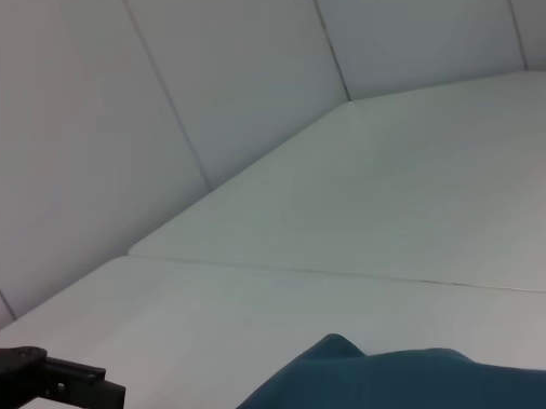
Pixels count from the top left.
Measured in 3D, the distance from pixel column 151, row 323 to pixel column 199, row 119 is 19.4 inches.
The 3D distance between pixel column 397, row 100 and pixel column 72, row 325 comes to 27.1 inches.
A string stretched from pixel column 297, row 340 to pixel column 293, row 357 would measure 1.0 inches.
The camera sees pixel column 396, row 41 at a depth of 46.7 inches.
